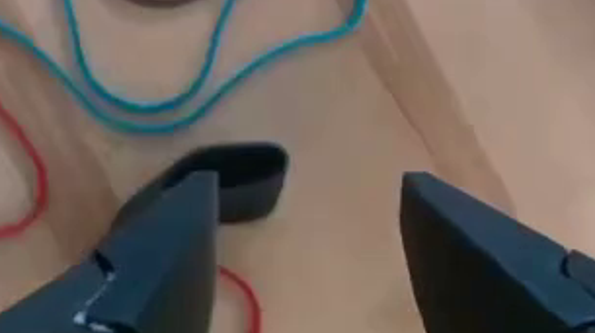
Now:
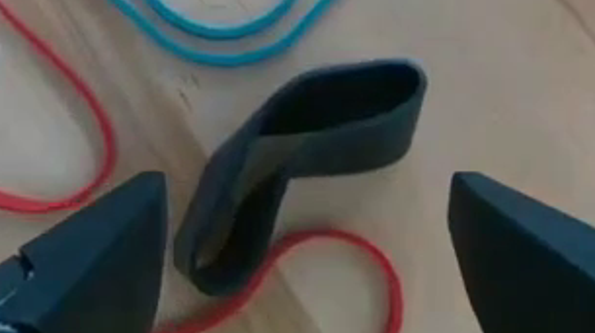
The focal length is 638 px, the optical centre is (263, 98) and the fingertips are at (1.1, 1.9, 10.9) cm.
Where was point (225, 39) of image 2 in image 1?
[143, 113]
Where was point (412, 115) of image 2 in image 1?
[278, 185]
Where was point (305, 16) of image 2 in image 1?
[208, 100]
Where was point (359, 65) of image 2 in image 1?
[241, 144]
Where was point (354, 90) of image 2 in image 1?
[236, 162]
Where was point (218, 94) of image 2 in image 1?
[130, 157]
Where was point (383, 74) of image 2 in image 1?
[259, 152]
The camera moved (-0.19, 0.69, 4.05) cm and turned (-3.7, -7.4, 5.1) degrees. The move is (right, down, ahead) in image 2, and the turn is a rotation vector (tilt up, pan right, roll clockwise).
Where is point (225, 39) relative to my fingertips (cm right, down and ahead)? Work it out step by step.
Match in image 1: (143, 113)
Lens distortion: small
With the camera's turn undone = (143, 113) rotated by (3.7, 7.4, -5.1) degrees = (227, 79)
Disparity in y = 79 - 39 = 40 px
Pixels from centre = 79 - 98 = -19 px
Depth = (focal length × move down - pixels from centre × move ahead) / disparity = (638 × 0.69 - (-19) × 4.05) / 40 = (440.22 - (-76.95)) / 40 = 517.17 / 40 = 12.9 cm
Right of the camera = (x - centre x) × depth / focal length = (225 - 263) × 12.9 / 638 = -0.8 cm
Down from the camera = (y - centre y) × depth / focal length = (39 - 98) × 12.9 / 638 = -1.2 cm
From the fingertips = (right, down, depth) - fingertips = (-0.8, -1.2, 12.9) - (1.1, 1.9, 10.9) = (-1.9, -3.1, 2.0) cm
Is that point where the fingertips would close? no
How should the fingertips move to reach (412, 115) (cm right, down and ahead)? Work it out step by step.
Match in image 1: (278, 185)
Lens distortion: small
With the camera's turn undone = (278, 185) rotated by (3.7, 7.4, -5.1) degrees = (367, 139)
Disparity in x = 367 - 412 = -45 px
Pixels from centre = 367 - 263 = 104 px
Depth = (focal length × move right - pixels from centre × move ahead) / disparity = (638 × (-0.19) - 104 × 4.05) / (-45) = (-121.22 - 421.2) / (-45) = -542.42 / (-45) = 12.1 cm
Right of the camera = (x - centre x) × depth / focal length = (412 - 263) × 12.1 / 638 = 2.8 cm
Down from the camera = (y - centre y) × depth / focal length = (115 - 98) × 12.1 / 638 = 0.3 cm
From the fingertips = (right, down, depth) - fingertips = (2.8, 0.3, 12.1) - (1.1, 1.9, 10.9) = (1.7, -1.6, 1.2) cm
Is that point where the fingertips would close? no
